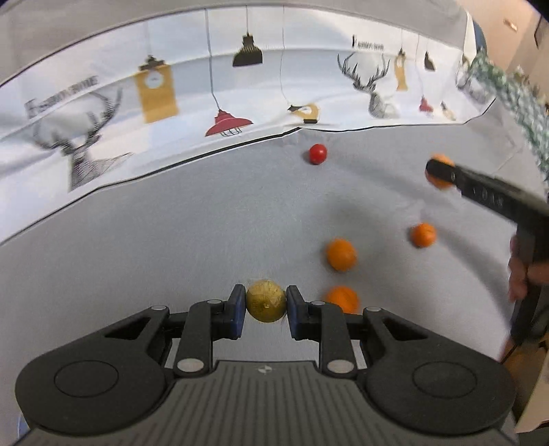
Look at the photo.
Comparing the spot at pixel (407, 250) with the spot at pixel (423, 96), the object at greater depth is the spot at pixel (423, 96).
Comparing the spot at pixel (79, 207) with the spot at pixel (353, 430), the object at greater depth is the spot at pixel (79, 207).
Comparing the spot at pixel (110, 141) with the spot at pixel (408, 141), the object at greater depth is the spot at pixel (408, 141).
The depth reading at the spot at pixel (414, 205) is 36.4 cm.
